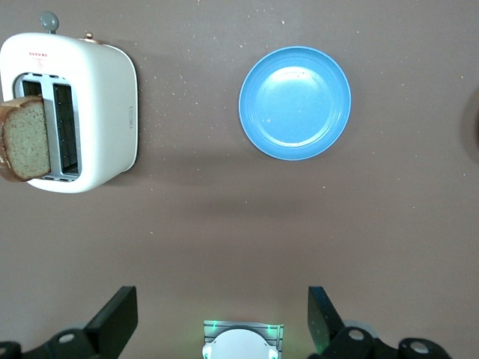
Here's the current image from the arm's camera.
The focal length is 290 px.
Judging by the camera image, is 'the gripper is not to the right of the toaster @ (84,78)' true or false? False
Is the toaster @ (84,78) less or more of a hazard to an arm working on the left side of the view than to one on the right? More
